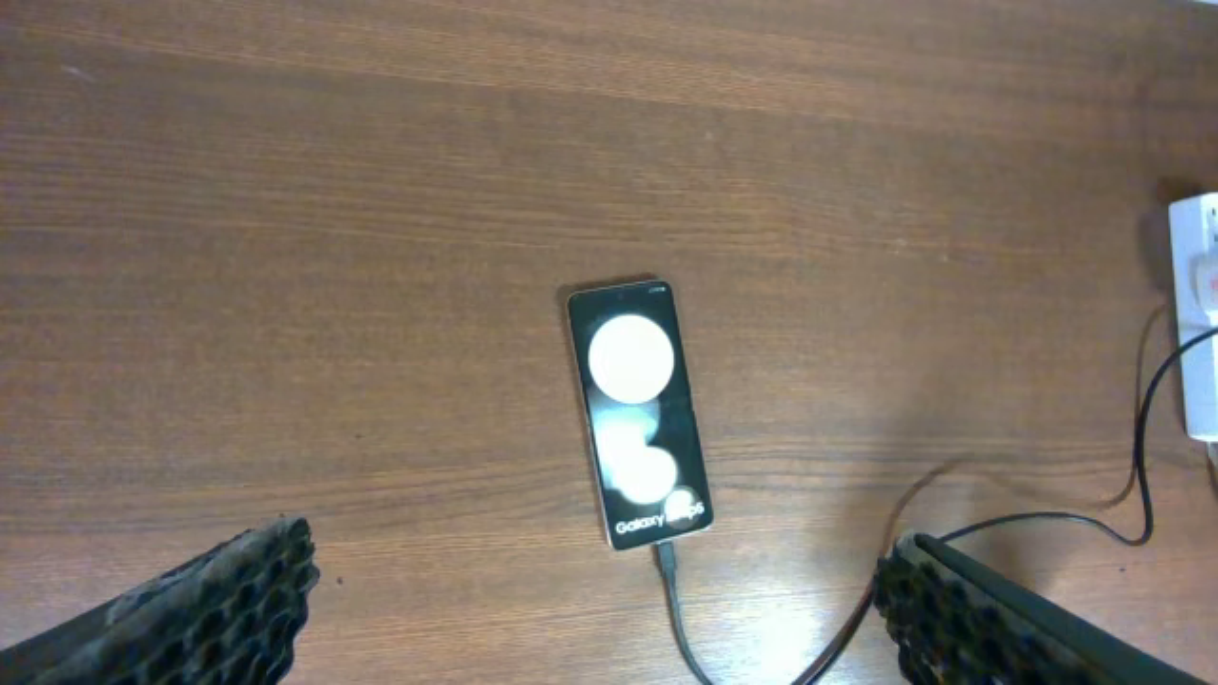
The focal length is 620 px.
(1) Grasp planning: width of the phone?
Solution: I'd put it at 2.7 inches.
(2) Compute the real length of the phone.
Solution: I make the phone about 6.5 inches.
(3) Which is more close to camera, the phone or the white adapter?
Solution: The phone is nearer.
